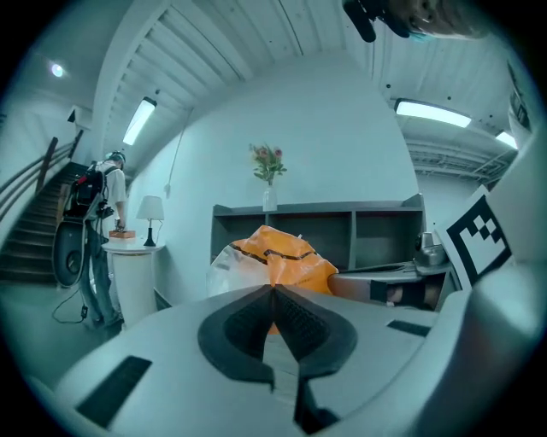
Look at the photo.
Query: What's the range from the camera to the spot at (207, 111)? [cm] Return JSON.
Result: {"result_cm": 113}
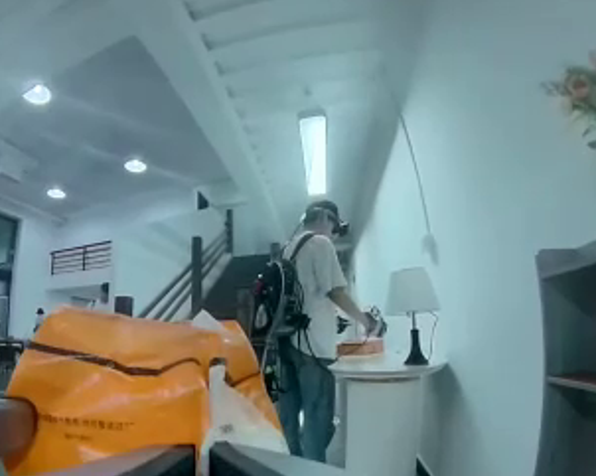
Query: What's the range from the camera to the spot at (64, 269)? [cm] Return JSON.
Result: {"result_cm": 342}
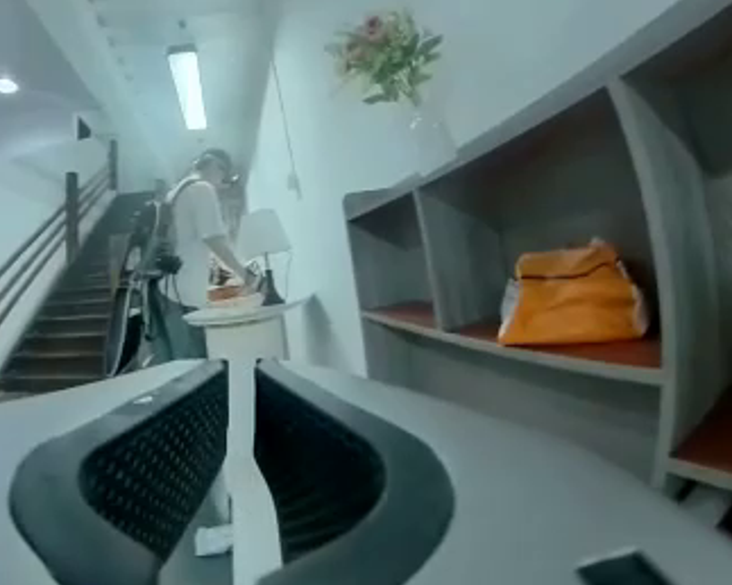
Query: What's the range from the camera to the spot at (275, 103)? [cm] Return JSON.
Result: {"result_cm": 187}
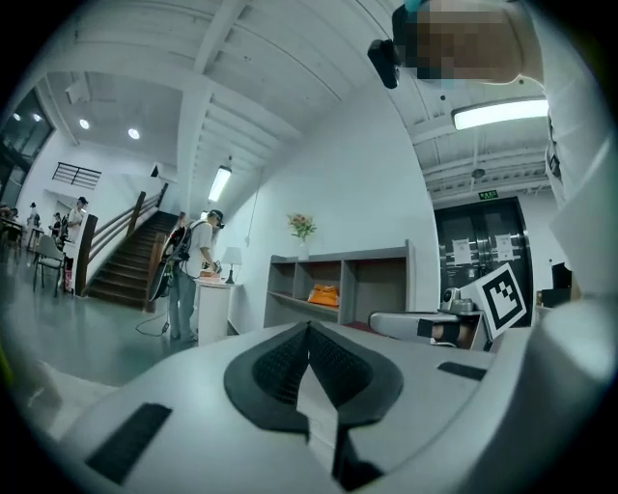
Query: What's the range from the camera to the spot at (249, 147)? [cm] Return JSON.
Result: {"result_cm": 183}
